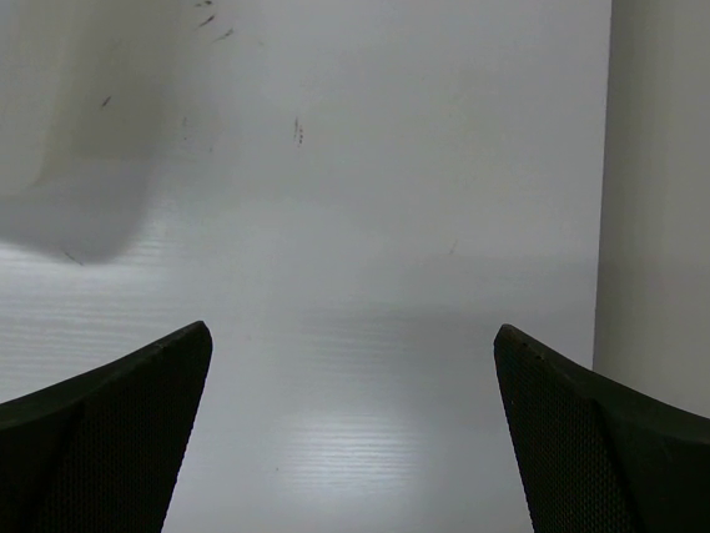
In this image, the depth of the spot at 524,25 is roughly 35.2 centimetres.
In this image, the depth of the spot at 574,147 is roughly 36.2 centimetres.
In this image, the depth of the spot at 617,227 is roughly 37.5 centimetres.
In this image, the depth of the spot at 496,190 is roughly 35.1 centimetres.
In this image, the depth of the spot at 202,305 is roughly 31.6 centimetres.
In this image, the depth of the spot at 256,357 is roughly 32.3 centimetres.
